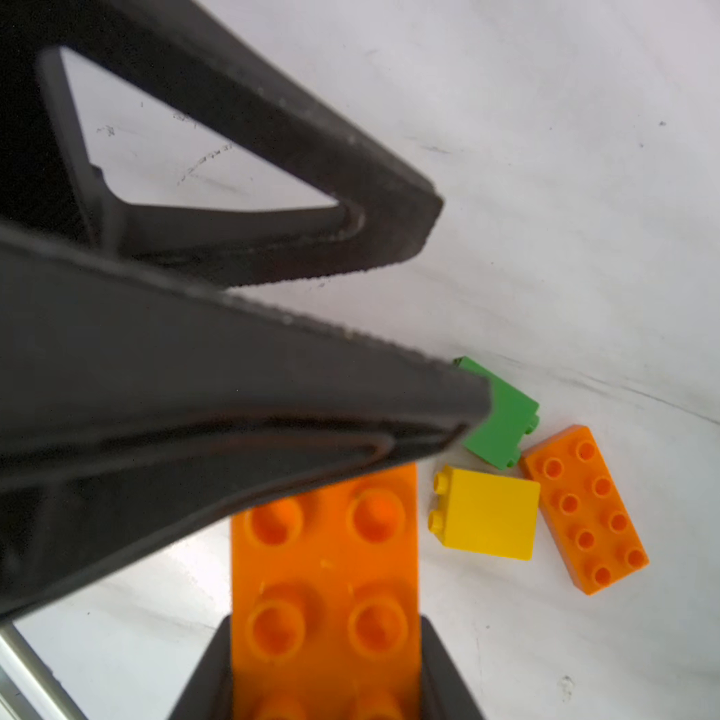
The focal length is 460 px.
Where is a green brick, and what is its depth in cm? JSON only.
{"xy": [513, 420], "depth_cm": 19.5}
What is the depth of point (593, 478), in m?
0.197
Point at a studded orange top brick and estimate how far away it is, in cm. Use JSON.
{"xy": [322, 547], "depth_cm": 7.8}
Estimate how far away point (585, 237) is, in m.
0.213
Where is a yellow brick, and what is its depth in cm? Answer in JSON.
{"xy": [486, 516], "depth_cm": 19.4}
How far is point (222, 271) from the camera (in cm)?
9.4
